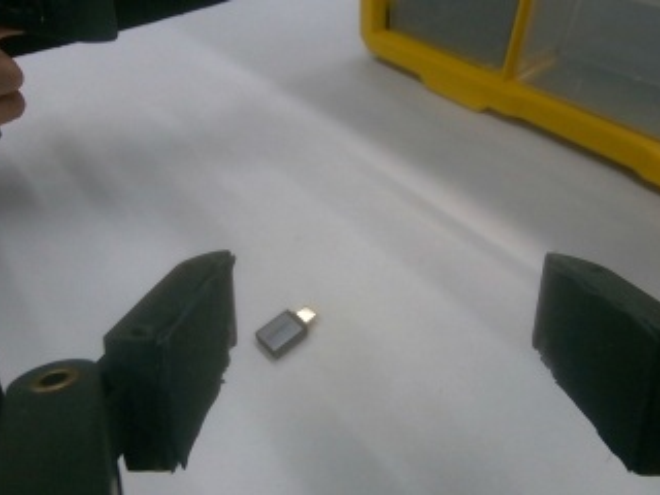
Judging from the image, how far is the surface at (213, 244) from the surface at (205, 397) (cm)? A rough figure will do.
Roughly 17 cm
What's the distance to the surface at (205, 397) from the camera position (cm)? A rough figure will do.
Roughly 8 cm
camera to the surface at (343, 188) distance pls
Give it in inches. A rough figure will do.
Roughly 11 in
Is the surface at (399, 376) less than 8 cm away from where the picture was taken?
No
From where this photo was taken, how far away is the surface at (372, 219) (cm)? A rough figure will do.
Roughly 25 cm
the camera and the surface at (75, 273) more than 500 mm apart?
No
